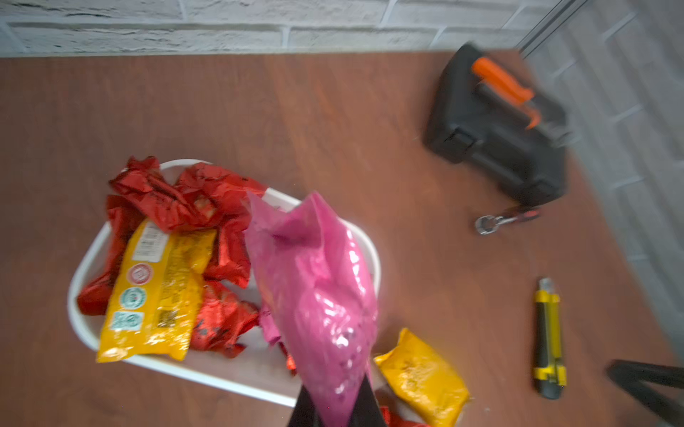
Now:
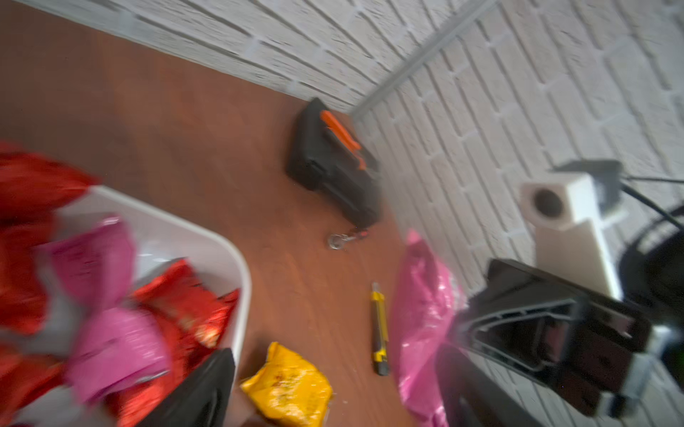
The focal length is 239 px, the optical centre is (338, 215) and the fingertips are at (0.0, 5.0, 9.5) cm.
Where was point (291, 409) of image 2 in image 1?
[420, 397]
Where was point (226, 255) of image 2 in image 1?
[360, 243]
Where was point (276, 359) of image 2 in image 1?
[406, 344]
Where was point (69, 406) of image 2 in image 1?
[261, 340]
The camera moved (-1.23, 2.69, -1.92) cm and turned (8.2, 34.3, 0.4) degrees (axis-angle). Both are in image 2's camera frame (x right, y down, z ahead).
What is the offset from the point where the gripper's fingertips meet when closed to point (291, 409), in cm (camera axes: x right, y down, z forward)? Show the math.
Same point in image 1: (420, 397)
Lens distortion: small
With the camera's turn undone = (420, 397) rotated by (-8.2, -34.3, -0.4) degrees = (275, 452)
Disparity in y = 452 − 409 = 43 px
Pixels from centre = 452 − 215 = 237 px
Depth = (focal length × move down − pixels from centre × move ahead) ÷ disparity = (239 × 2.69 − 237 × (-1.92)) ÷ 43 = (642.91 − (-455.04)) ÷ 43 = 1097.95 ÷ 43 = 25.5 cm
Right of the camera ≈ -5.0 cm
Down from the camera ≈ 19.4 cm
Offset = (right, down, depth) − fingertips = (-5.0, 19.4, 25.5) − (0.0, 5.0, 9.5) = (-5.0, 14.4, 16.0) cm
Would closing now pinch that exact spot? no
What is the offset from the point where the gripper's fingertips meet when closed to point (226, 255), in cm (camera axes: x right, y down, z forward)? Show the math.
Same point in image 1: (360, 243)
Lens distortion: small
With the camera's turn undone = (360, 243) rotated by (-8.2, -34.3, -0.4) degrees = (204, 287)
Disparity in y = 287 − 255 = 32 px
Pixels from centre = 287 − 215 = 72 px
Depth = (focal length × move down − pixels from centre × move ahead) ÷ disparity = (239 × 2.69 − 72 × (-1.92)) ÷ 32 = (642.91 − (-138.24)) ÷ 32 = 781.15 ÷ 32 = 24.4 cm
Right of the camera ≈ -11.4 cm
Down from the camera ≈ 3.8 cm
Offset = (right, down, depth) − fingertips = (-11.4, 3.8, 24.4) − (0.0, 5.0, 9.5) = (-11.4, -1.2, 14.9) cm
Would closing now pinch that exact spot? no
